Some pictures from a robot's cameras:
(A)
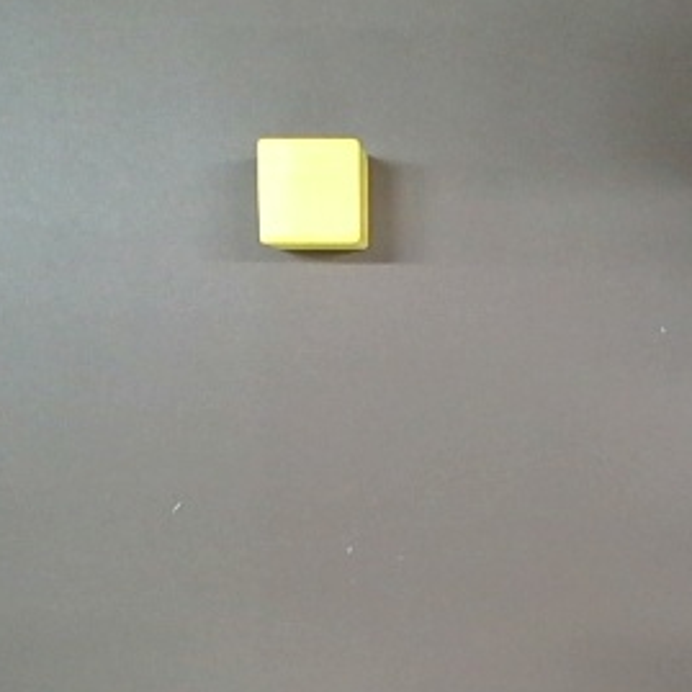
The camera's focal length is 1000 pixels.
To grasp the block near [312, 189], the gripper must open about 0.054 m.
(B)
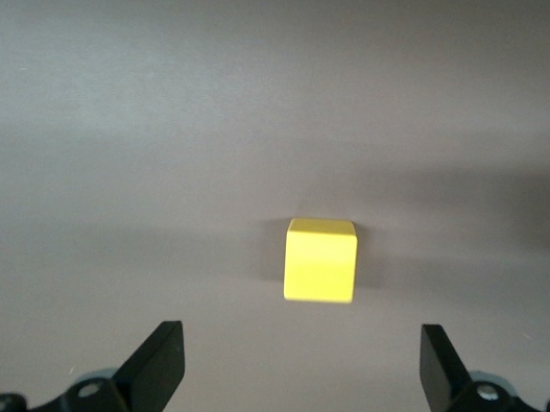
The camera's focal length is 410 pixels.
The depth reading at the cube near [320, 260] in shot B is 0.280 m.
